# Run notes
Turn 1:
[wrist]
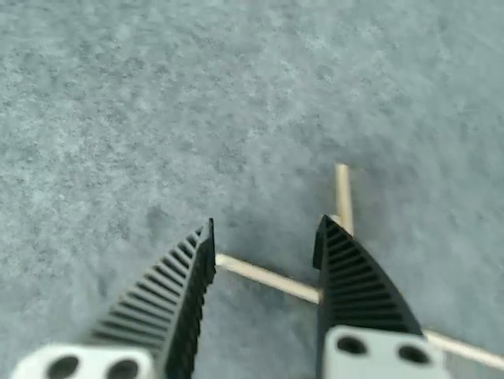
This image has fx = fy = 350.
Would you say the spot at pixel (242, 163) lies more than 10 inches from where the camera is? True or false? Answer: false
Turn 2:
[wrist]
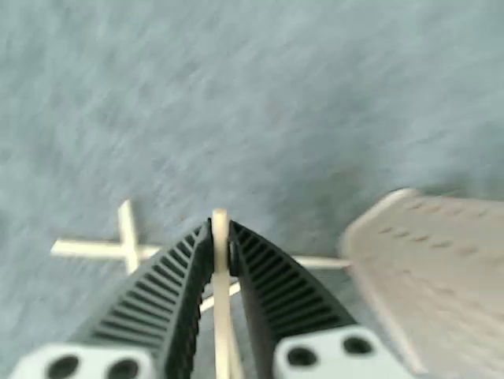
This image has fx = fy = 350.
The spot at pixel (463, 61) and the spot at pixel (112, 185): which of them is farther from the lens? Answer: the spot at pixel (463, 61)
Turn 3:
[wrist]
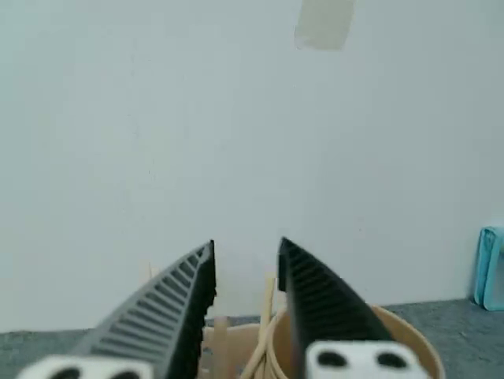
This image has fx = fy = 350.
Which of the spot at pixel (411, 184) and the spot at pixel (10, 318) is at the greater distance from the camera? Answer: the spot at pixel (411, 184)
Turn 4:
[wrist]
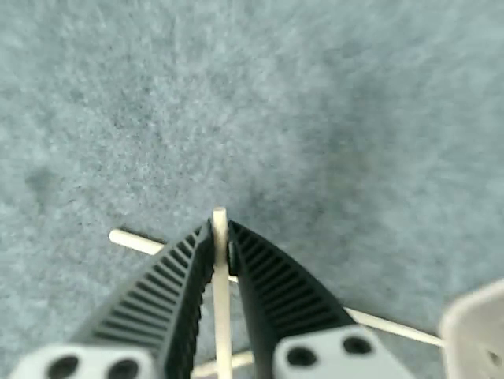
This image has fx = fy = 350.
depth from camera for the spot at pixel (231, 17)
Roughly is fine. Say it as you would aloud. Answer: six inches
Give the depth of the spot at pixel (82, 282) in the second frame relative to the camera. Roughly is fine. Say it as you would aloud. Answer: nine inches
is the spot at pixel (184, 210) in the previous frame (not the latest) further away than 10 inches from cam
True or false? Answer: true
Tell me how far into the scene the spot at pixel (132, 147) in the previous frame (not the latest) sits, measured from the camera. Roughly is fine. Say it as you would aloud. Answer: thirteen inches
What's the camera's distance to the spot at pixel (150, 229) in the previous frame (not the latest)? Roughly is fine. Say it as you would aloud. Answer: fifteen inches
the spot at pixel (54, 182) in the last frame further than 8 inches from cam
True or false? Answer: false
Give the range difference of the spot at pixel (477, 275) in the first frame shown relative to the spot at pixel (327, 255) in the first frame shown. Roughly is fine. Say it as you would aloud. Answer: four inches
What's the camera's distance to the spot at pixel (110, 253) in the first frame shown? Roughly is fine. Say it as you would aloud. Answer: six inches
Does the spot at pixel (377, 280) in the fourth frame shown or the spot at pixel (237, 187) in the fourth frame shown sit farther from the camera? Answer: the spot at pixel (377, 280) in the fourth frame shown
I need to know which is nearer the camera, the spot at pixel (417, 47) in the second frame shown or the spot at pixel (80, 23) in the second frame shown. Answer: the spot at pixel (80, 23) in the second frame shown
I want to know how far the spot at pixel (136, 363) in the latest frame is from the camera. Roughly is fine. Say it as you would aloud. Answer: three inches
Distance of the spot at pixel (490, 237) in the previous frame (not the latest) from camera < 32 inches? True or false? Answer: true
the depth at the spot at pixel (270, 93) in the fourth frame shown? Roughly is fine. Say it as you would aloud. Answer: six inches
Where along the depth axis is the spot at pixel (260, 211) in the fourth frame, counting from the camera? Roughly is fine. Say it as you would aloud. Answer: seven inches
